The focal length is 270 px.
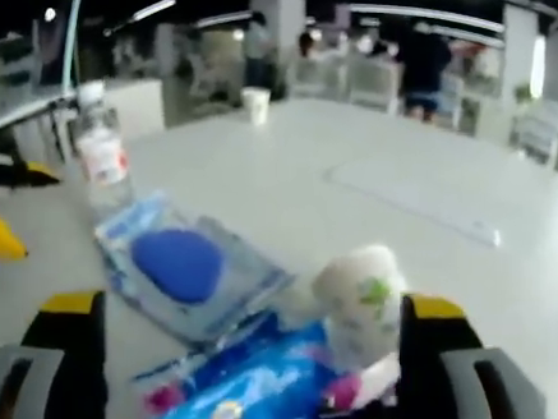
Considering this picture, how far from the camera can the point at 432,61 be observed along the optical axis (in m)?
1.893

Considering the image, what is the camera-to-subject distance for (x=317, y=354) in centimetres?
16.3

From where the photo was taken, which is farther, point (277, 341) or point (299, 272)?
point (299, 272)

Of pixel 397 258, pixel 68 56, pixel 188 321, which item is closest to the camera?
pixel 188 321

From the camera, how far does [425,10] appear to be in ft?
11.735

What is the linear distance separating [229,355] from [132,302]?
0.355ft

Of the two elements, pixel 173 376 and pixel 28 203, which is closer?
pixel 173 376

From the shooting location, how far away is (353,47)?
293.7 cm

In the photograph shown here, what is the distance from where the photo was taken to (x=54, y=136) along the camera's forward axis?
3.742 ft

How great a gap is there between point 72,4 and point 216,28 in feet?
14.653

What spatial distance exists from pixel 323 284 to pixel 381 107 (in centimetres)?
248.4

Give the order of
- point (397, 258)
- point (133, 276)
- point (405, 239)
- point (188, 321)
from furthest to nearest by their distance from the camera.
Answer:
point (405, 239) → point (397, 258) → point (133, 276) → point (188, 321)

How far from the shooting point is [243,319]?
19.4cm

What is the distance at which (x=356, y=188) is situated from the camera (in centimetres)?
40.9

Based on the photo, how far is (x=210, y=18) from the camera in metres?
3.750

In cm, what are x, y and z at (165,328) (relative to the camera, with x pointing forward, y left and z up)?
(19.7, 9.1, -10.3)

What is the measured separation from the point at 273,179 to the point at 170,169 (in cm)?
18.5

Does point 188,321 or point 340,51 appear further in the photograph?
point 340,51

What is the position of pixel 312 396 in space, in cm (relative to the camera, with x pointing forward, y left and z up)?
(14.9, -2.5, -12.6)

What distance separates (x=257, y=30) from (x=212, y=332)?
146.02 inches

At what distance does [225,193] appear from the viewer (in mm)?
387

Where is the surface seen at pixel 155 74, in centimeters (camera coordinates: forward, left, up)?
(380.0, 206.3, 224.5)

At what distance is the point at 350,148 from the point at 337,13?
3127mm
